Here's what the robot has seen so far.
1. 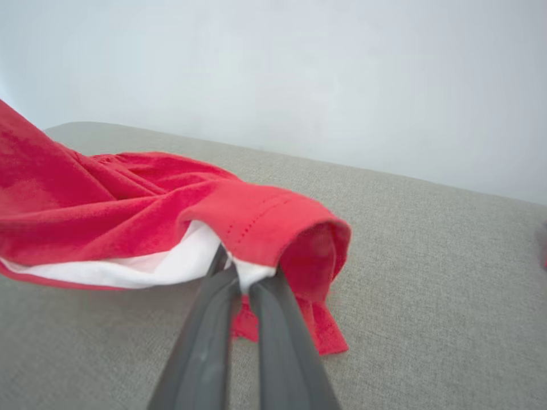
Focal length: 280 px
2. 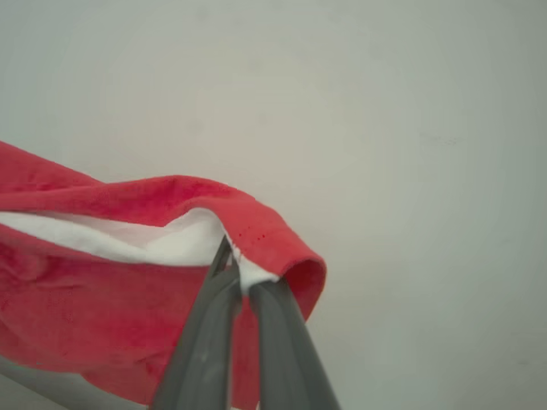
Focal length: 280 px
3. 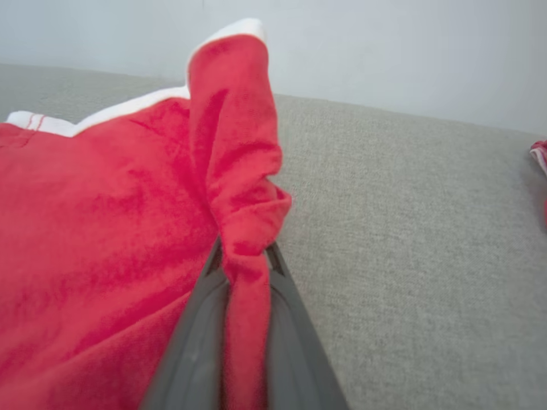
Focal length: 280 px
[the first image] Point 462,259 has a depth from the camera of twenty-six centimetres.
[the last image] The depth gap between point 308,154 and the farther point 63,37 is twenty-two centimetres.
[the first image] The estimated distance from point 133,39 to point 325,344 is seventy-four centimetres.
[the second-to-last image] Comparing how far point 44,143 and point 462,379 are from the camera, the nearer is point 462,379.
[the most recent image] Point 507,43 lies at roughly thirty-four centimetres from the camera.
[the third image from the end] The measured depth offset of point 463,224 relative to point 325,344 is twelve centimetres.
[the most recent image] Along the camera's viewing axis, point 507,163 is twenty-two centimetres out.
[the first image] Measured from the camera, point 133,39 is sixty-three centimetres away.
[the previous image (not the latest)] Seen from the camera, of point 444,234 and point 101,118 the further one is point 101,118.
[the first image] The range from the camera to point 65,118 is eighty-six centimetres.
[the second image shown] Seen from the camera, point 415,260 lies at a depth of twenty-eight centimetres.
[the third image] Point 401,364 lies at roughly eleven centimetres from the camera.
